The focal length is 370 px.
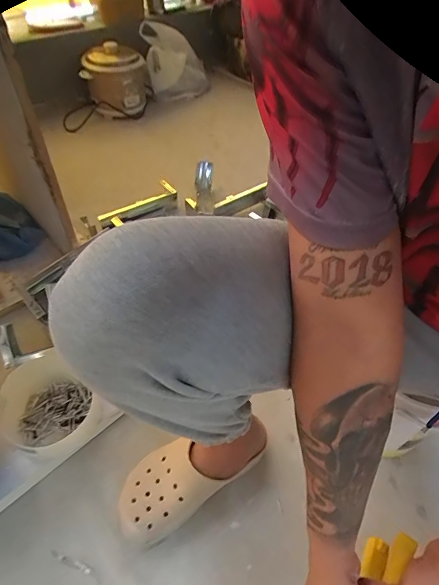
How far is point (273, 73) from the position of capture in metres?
0.217

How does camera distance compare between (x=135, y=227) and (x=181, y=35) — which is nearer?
(x=135, y=227)

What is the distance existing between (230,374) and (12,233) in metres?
0.800

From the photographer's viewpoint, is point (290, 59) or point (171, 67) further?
point (171, 67)

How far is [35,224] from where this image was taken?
0.901m

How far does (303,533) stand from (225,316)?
1.569 ft

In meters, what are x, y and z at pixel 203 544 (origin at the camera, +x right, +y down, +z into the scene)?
(-0.024, 0.376, 0.546)

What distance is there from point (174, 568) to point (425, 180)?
0.588 metres

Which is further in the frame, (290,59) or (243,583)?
(243,583)

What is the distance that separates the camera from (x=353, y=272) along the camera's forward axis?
254 mm

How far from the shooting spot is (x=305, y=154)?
0.237 m

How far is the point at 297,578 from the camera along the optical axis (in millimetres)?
525

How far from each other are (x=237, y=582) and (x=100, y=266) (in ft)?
1.730

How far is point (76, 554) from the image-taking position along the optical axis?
0.525 meters

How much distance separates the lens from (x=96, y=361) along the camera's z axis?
24.4 cm

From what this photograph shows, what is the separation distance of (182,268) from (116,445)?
49.9 centimetres

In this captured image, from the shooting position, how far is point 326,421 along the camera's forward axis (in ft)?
1.018

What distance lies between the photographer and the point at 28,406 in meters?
0.642

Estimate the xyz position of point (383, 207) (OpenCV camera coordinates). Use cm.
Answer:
(10.8, -5.6, 24.1)

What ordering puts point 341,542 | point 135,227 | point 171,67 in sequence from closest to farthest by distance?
point 135,227
point 341,542
point 171,67

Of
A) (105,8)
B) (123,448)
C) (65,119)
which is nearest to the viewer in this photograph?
(123,448)

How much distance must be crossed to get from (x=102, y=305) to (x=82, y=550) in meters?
0.494

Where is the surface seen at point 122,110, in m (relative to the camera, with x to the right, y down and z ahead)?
(-0.335, -0.629, 1.264)
